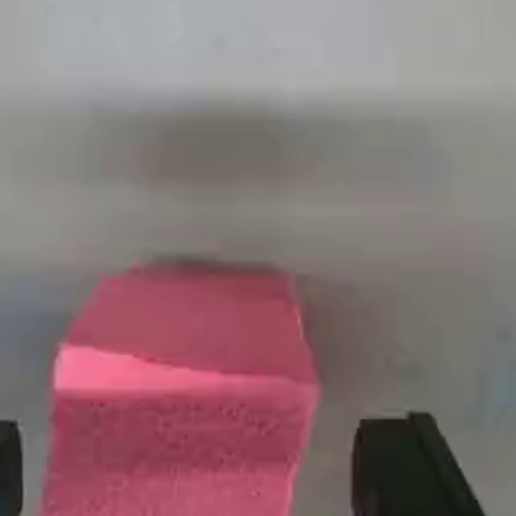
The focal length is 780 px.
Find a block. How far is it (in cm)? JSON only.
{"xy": [184, 379], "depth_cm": 17.2}
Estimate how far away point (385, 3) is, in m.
0.281
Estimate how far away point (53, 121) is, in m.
0.284
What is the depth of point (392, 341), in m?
0.297
